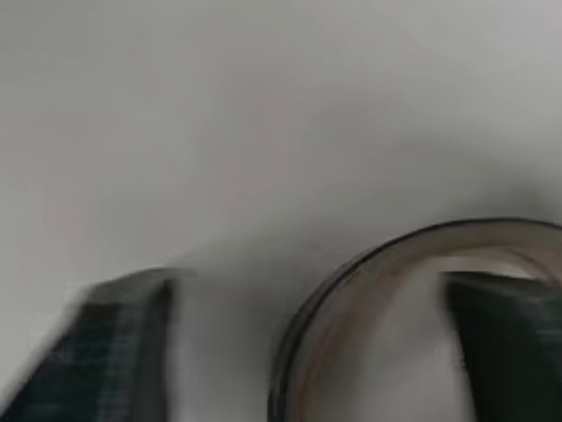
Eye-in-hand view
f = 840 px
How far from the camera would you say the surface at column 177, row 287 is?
about 110mm
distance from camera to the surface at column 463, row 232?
about 115mm
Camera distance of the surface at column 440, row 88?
about 116mm
